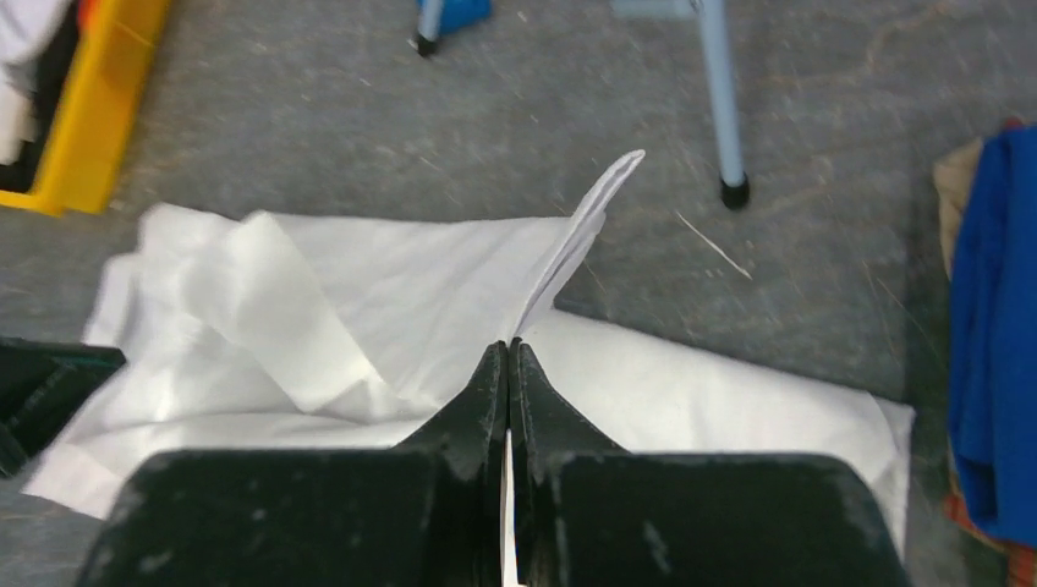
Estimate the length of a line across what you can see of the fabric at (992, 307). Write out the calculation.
Physical size ≈ 21.1 cm
Opposite edges: (992, 140), (992, 537)
Size in pixels = 537 - 140 = 397 px
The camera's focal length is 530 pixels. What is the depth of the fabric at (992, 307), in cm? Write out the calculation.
Distance = focal length × physical size / size in pixels = 530 × 21.1 / 397 = 28.2 cm
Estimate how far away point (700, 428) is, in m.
0.347
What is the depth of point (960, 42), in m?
0.373
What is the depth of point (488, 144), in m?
0.433
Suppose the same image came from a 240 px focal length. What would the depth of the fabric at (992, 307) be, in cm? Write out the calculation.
Distance = focal length × physical size / size in pixels = 240 × 21.1 / 397 = 12.8 cm
